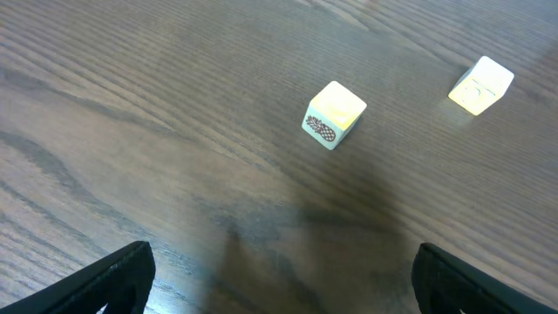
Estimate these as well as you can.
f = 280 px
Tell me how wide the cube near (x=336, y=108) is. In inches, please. 1.2 in
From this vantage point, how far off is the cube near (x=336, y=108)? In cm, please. 18.4 cm
